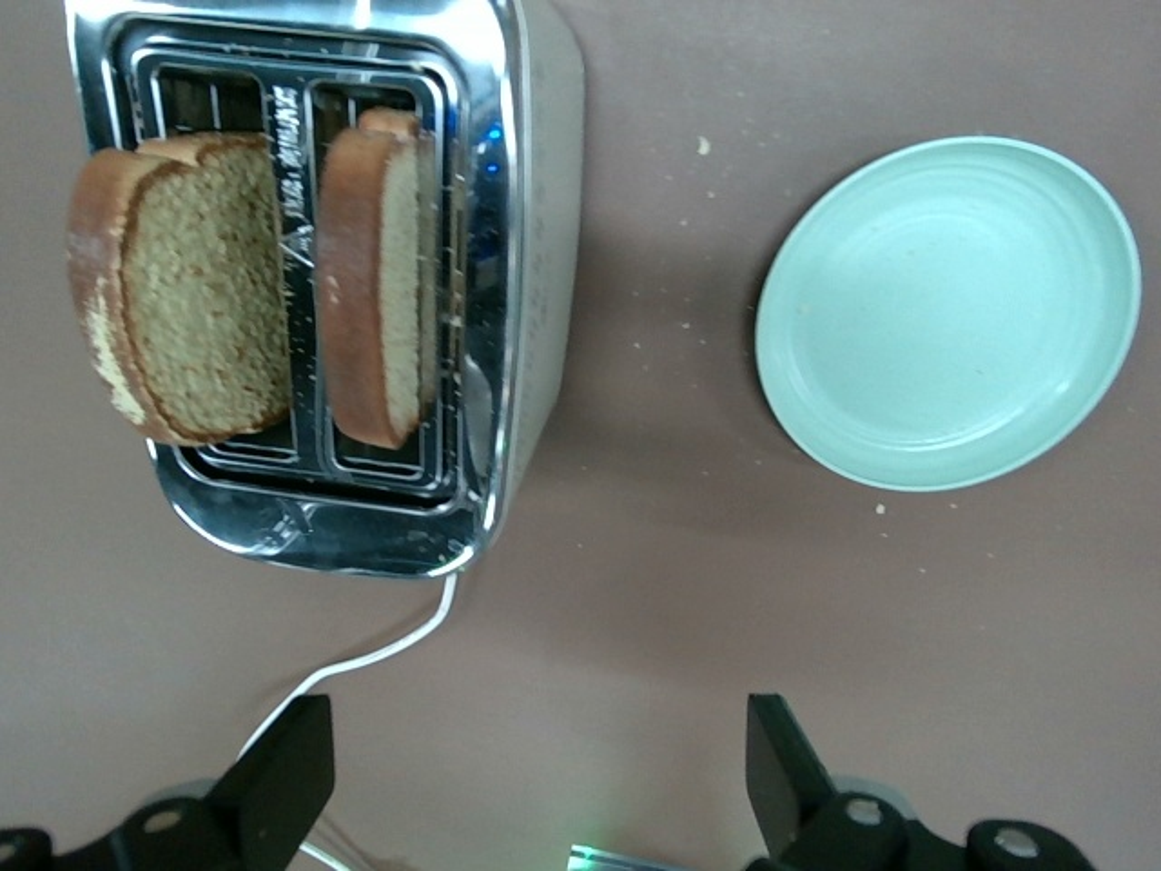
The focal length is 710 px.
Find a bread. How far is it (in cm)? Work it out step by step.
Pixel: (175, 258)
Endpoints: (165, 141), (189, 443)
Apparent span = sqrt((189 - 165)^2 + (443 - 141)^2) = 303 px
Real span: about 9.9 cm
Depth = focal length * real span / apparent span = 710 * 9.9 / 303 = 23.2 cm
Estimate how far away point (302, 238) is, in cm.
24.4
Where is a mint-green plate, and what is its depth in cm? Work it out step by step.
Pixel: (949, 307)
Endpoints: (948, 140), (948, 487)
Apparent span = 487 - 140 = 347 px
Real span: about 19.8 cm
Depth = focal length * real span / apparent span = 710 * 19.8 / 347 = 40.5 cm
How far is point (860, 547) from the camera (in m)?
0.475
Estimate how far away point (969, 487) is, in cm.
44.9
